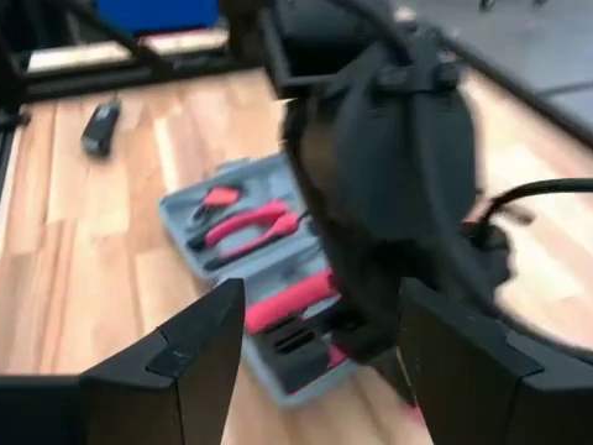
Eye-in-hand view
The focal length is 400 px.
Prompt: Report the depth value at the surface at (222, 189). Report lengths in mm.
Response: It's roughly 435 millimeters from the lens.

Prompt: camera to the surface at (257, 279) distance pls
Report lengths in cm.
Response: I'd estimate 35.9 centimeters.

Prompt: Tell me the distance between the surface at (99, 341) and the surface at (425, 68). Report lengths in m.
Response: They're about 0.317 meters apart.

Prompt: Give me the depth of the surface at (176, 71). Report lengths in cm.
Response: It's 63.0 centimeters away.

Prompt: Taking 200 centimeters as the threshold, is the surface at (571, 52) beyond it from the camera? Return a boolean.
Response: True

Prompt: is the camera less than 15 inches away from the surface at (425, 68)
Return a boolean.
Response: True

